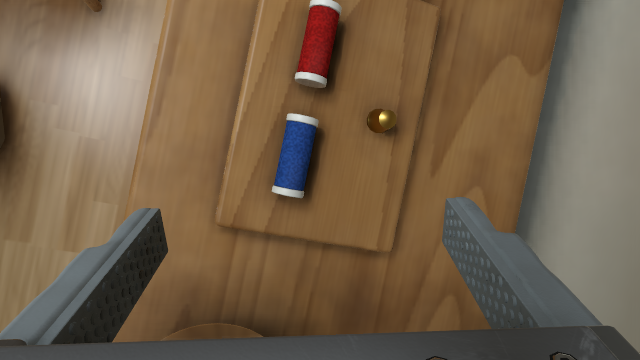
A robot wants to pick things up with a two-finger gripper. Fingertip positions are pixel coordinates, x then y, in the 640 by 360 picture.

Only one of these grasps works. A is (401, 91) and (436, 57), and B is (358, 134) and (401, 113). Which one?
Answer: B

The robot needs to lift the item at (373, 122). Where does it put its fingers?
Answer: [[374, 95], [382, 145]]

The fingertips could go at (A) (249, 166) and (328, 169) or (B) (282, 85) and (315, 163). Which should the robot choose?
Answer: A

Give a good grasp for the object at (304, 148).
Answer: [[262, 149], [320, 161]]

